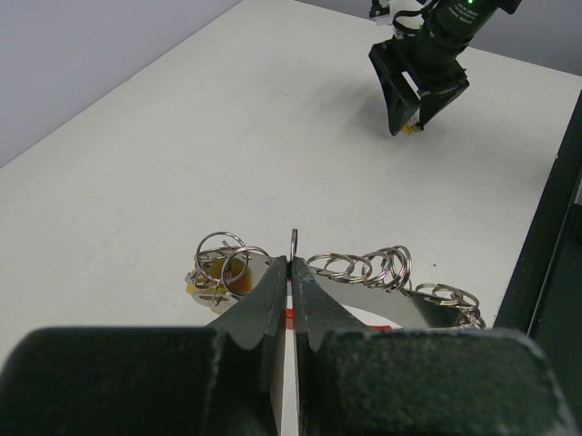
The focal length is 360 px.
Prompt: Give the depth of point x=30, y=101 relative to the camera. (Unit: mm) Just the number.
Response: 546

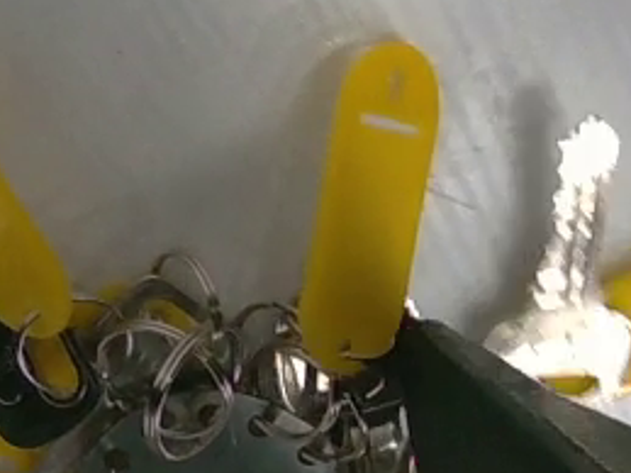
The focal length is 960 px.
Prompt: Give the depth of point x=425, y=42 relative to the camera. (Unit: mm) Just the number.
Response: 143

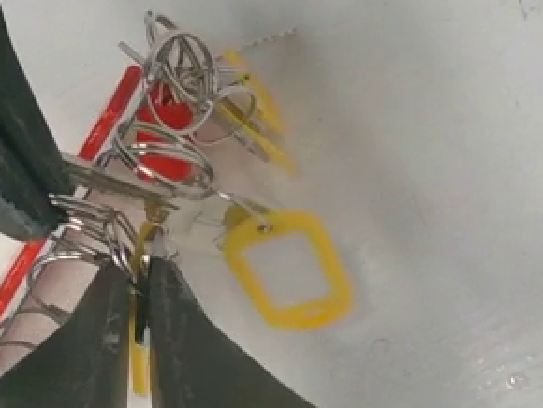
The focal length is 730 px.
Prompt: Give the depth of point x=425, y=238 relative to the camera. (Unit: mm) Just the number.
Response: 215

